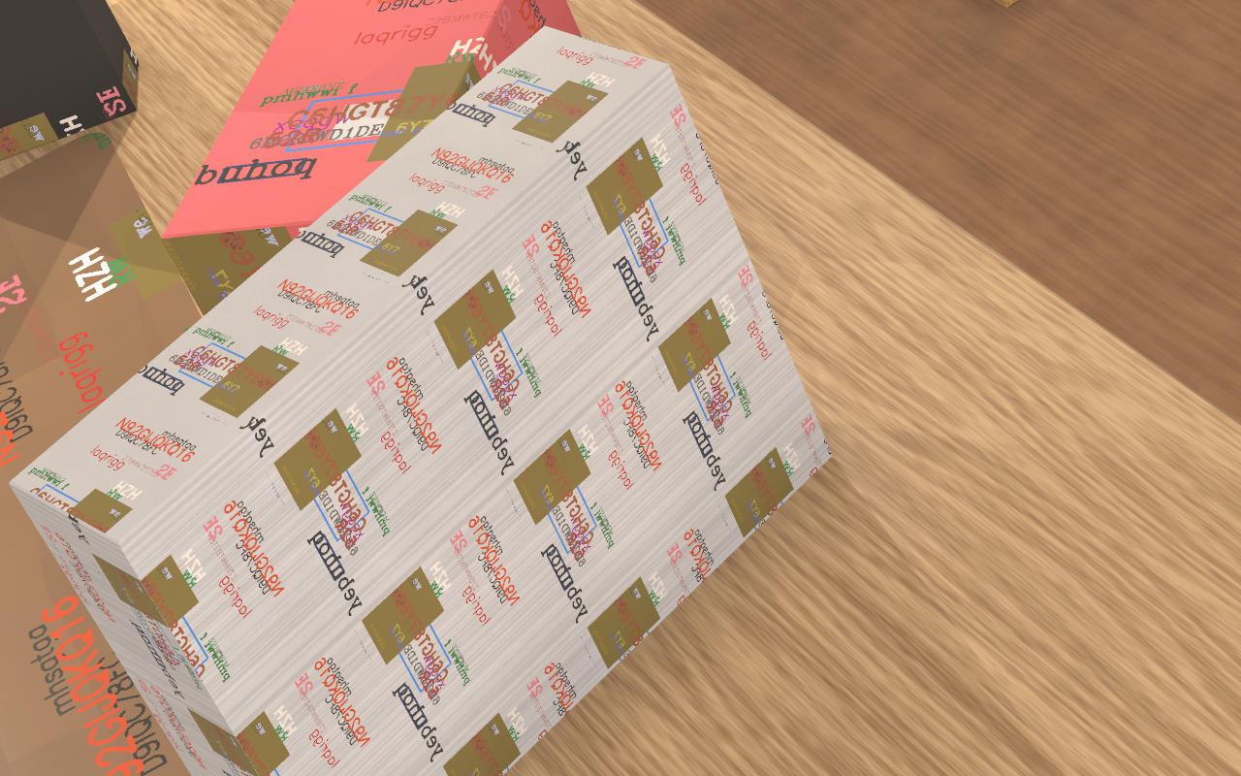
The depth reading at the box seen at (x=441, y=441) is 38.7 inches.
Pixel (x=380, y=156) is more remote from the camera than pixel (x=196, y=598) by 10.8 inches.
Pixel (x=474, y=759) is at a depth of 40.5 inches.
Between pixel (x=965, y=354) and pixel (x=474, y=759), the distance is 8.7 inches.
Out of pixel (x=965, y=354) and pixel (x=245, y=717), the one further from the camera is pixel (x=965, y=354).
